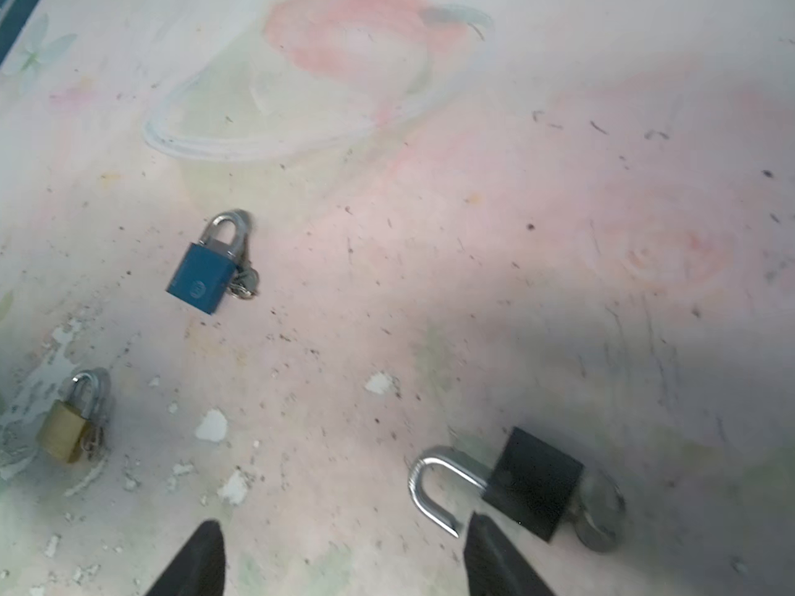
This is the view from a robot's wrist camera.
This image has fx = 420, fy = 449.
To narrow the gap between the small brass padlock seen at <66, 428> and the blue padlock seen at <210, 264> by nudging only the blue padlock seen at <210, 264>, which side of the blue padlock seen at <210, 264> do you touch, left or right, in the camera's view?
Right.
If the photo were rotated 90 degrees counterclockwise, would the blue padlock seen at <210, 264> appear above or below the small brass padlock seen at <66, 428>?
Above.
